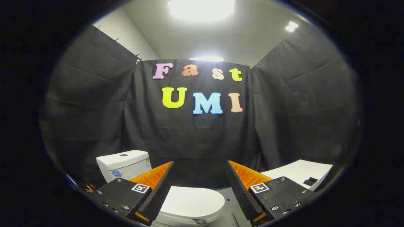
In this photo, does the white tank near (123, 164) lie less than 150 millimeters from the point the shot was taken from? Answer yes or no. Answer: no
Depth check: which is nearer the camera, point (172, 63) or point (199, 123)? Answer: point (199, 123)
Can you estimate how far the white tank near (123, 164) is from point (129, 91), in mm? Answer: 1207
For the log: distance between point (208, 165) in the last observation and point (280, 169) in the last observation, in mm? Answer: 765
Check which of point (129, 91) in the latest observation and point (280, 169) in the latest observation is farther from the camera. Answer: point (129, 91) in the latest observation
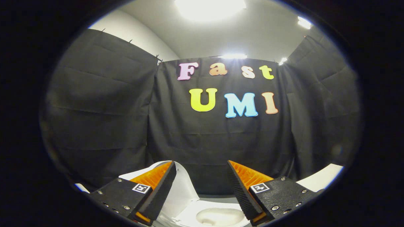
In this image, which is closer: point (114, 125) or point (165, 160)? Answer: point (114, 125)
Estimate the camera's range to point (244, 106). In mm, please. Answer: 1081
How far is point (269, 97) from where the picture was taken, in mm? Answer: 1071
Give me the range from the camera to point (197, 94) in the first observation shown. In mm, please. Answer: 1292
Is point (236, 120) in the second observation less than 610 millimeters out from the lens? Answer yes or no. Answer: no
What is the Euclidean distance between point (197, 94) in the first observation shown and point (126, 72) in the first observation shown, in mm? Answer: 1119
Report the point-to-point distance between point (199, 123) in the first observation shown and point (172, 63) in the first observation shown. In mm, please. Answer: 1155
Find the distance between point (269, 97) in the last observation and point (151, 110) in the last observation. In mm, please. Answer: 1399
